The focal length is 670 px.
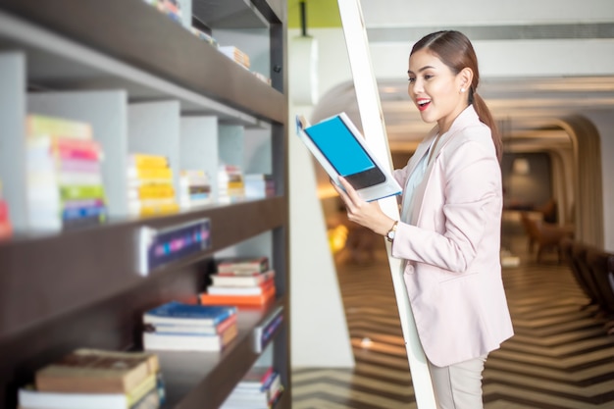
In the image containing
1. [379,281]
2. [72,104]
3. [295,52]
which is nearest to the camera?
[72,104]

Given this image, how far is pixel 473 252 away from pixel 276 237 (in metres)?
1.17

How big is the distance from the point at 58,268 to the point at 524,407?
4.07 meters

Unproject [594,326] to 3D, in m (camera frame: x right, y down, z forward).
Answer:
(3.16, 1.34, 7.39)

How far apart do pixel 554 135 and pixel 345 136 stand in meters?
16.3

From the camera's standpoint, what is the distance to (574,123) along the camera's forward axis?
12.5 metres

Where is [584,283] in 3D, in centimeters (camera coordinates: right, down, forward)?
(344, 99, 836)

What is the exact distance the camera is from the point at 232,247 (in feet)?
10.2

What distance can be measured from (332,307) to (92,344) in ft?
12.2

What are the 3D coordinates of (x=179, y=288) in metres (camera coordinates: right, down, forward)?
(-0.49, 0.32, 2.58)

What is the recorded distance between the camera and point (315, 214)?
548 cm

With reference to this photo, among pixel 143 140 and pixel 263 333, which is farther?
pixel 263 333

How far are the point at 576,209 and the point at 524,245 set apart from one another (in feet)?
19.1

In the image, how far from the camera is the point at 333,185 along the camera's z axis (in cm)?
227

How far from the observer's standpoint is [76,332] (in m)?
1.82

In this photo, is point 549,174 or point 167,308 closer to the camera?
point 167,308

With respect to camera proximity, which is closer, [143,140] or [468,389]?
[143,140]

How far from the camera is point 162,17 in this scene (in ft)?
4.91

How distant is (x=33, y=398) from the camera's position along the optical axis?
1.38 m

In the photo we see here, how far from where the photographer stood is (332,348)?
18.2ft

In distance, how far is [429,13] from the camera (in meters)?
5.53

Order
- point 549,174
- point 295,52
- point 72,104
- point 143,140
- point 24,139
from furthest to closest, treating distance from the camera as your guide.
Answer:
point 549,174 > point 295,52 > point 143,140 > point 72,104 > point 24,139

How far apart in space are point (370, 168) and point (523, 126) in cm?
1384
